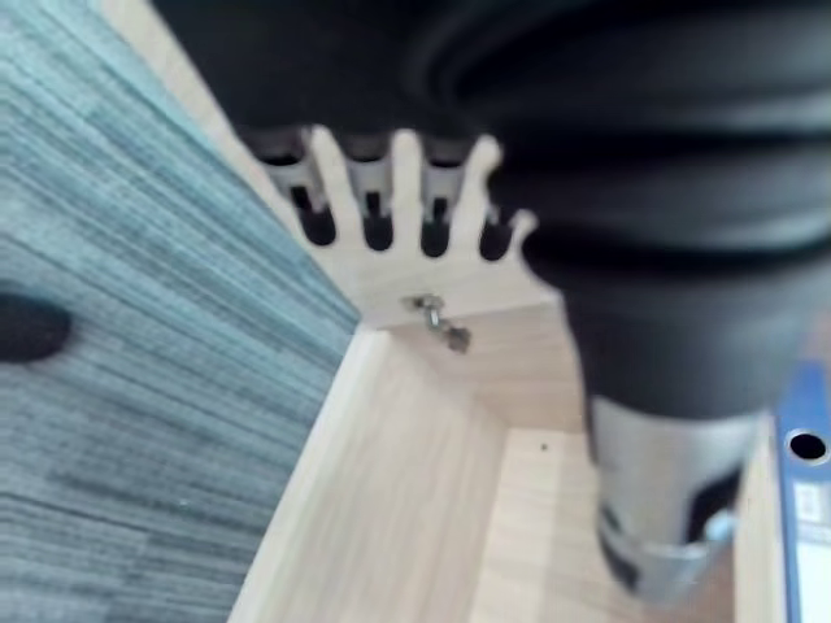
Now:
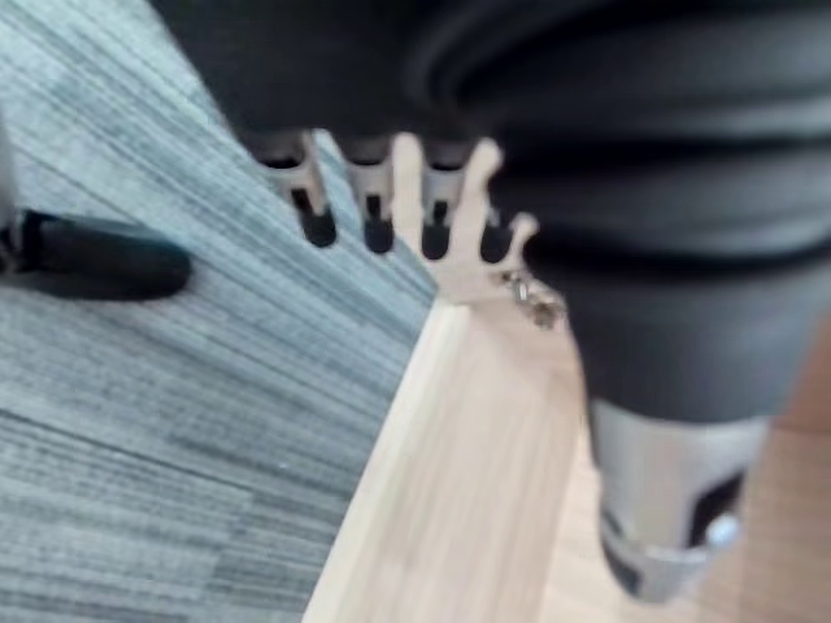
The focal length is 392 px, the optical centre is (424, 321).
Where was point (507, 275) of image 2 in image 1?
[420, 302]
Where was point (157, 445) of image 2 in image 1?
[36, 485]
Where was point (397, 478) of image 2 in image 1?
[312, 508]
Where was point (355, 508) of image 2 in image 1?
[267, 543]
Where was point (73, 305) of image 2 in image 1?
out of view
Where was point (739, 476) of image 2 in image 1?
on the gripper
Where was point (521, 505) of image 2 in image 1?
[445, 527]
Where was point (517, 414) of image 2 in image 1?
[440, 436]
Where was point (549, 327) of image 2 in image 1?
[463, 351]
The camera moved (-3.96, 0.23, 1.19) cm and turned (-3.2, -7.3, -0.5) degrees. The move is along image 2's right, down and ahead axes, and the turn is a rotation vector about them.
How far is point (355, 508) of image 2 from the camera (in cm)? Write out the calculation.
Match in image 1: (267, 543)
Lens distortion: small
Without the rotation = (267, 543) rotated by (3.2, 7.3, 0.5) degrees = (324, 506)
Parallax in x = 324 - 355 = -31 px
Pixels from centre = 324 - 424 = -100 px
Depth = (focal length · move right - pixels from centre · move ahead) / parallax = (392 · (-3.96) - (-100) · 1.19) / (-31) = (-1552.32 - (-119)) / (-31) = -1433.32 / (-31) = 46.2 cm
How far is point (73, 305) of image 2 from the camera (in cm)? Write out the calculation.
Match in image 1: out of view, so can't triangulate
Depth ≈ 32.4 cm
